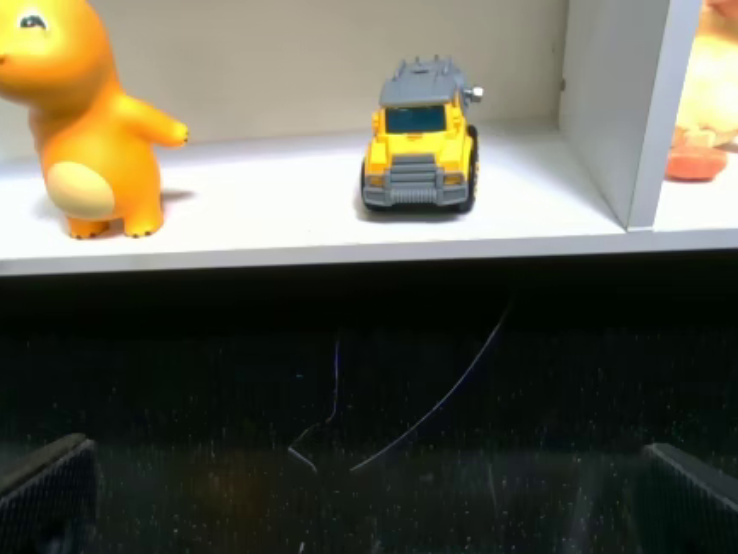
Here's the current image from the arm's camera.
Query: Quick check: width of the yellow truck at [421, 138]? Give it in centimeters.
Result: 5.8 centimetres
Query: Along the viewing direction, how far away is the orange animal toy at [72, 111]? Give it in centimeters.
Result: 29.8 centimetres
